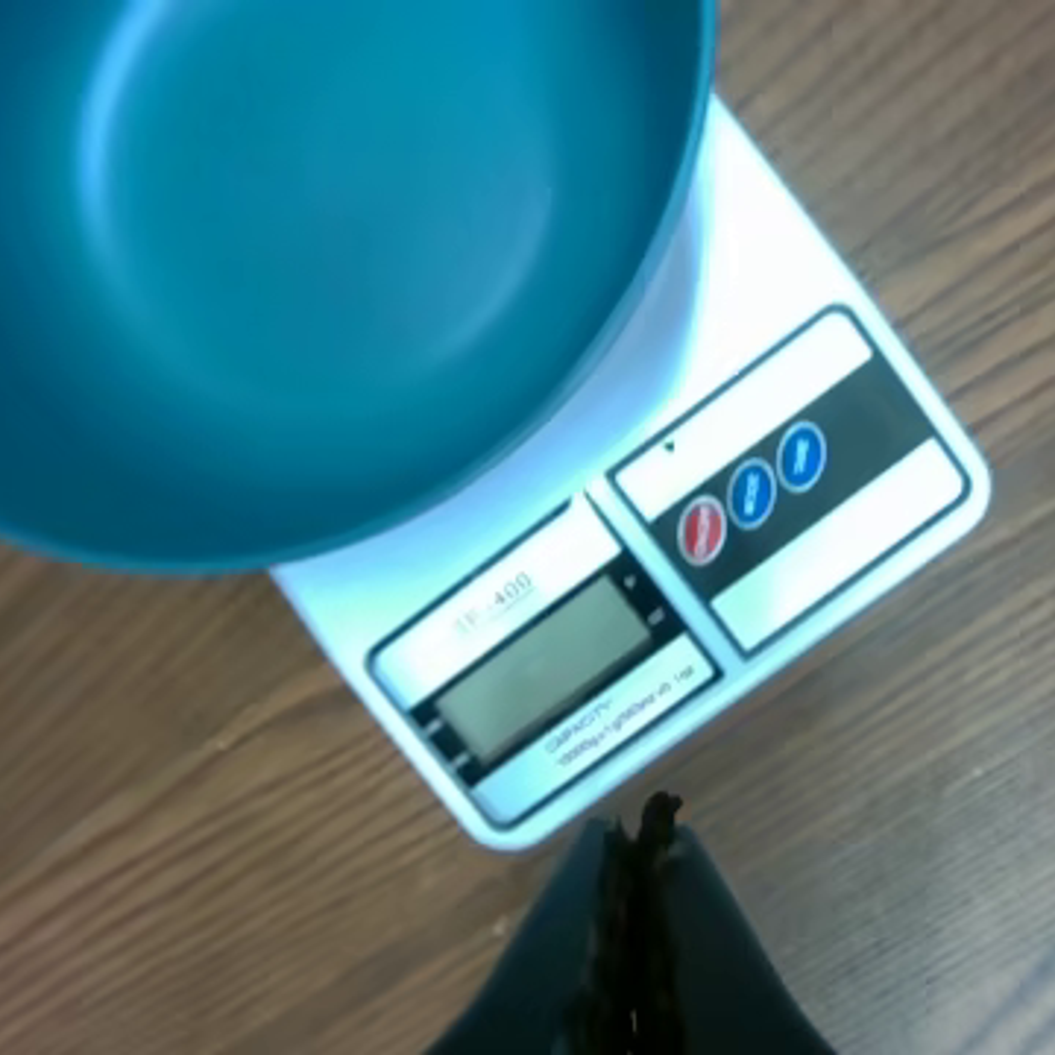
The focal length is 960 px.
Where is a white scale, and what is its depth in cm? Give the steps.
Location: (751, 473)
Endpoints: (355, 687), (867, 296)
Apparent span = √((867 - 355)² + (687 - 296)²) = 644 px
True span ≈ 15.2 cm
Distance from the camera = focal length · true span / apparent span = 960 · 15.2 / 644 = 22.7 cm
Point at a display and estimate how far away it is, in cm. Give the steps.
Location: (537, 675)
Endpoints: (458, 734), (630, 607)
Apparent span = √((630 - 458)² + (734 - 607)²) = 214 px
True span ≈ 5.2 cm
Distance from the camera = focal length · true span / apparent span = 960 · 5.2 / 214 = 23.3 cm
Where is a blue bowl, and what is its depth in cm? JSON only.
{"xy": [186, 262], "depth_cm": 21.4}
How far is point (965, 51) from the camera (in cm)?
23.7
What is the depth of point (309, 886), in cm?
25.3
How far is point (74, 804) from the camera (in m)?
0.259
